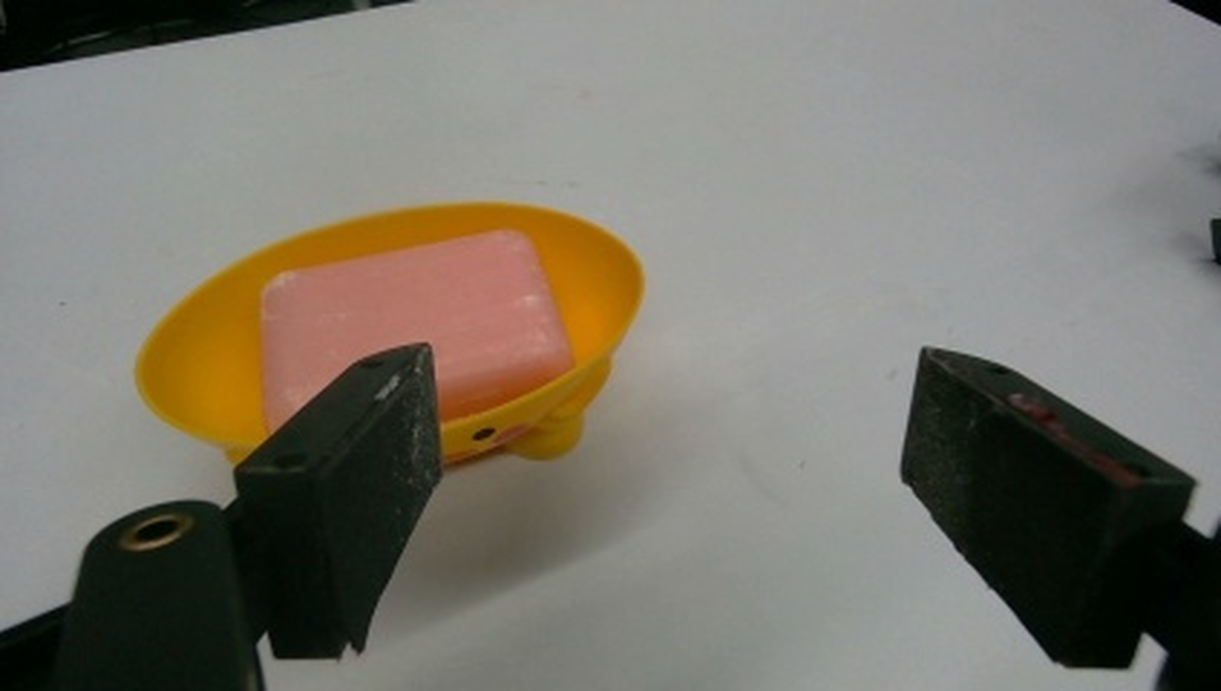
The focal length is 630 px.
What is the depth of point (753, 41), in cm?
35.7
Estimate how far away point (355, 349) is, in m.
0.155
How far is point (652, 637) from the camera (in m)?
0.174
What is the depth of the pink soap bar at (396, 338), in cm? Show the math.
True size ≈ 7.3 cm
Edges: (264, 365), (555, 308)
Apparent size = √((555 - 264)² + (365 - 308)²) = 297 px
Depth = focal length × true size / apparent size = 630 × 7.3 / 297 = 15.5 cm
